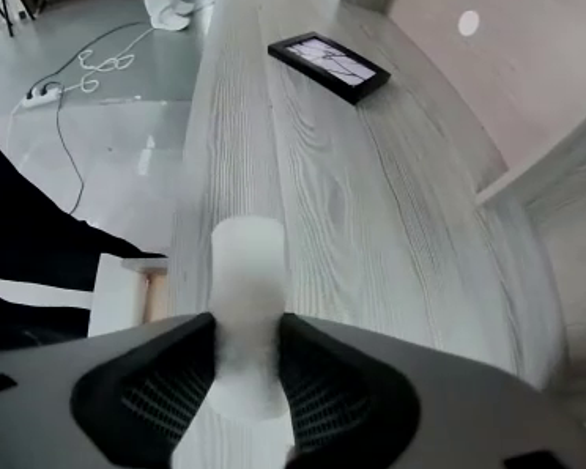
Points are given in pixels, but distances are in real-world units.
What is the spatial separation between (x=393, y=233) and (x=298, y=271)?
0.097m

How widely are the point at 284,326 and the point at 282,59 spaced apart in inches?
13.15

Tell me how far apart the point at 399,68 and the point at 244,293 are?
45.0 centimetres

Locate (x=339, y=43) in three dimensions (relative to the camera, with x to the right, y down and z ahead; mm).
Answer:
(96, -332, 344)

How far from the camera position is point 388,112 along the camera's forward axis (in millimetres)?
285

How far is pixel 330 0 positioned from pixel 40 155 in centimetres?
153.7

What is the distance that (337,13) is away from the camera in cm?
41.5

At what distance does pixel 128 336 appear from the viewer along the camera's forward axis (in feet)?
0.240

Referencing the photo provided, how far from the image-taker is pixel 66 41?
789 millimetres

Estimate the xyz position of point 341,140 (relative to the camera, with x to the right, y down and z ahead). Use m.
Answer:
(0.054, -0.099, 0.243)

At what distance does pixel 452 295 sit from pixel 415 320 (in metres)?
0.052

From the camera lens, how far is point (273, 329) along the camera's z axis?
0.115 metres

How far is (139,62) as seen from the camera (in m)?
0.808

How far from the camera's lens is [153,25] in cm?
94.3

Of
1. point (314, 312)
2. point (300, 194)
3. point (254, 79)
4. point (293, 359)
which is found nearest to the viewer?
point (293, 359)

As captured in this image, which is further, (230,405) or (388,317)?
(388,317)

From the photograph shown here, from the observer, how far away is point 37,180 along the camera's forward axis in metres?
0.792

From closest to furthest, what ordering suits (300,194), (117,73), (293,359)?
(293,359) → (300,194) → (117,73)

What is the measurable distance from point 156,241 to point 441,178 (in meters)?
0.975

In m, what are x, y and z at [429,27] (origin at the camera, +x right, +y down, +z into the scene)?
(0.320, -0.428, 0.378)

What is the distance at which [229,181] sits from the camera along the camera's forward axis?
195 millimetres

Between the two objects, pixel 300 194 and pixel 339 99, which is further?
pixel 339 99

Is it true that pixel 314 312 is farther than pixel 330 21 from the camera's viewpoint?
No
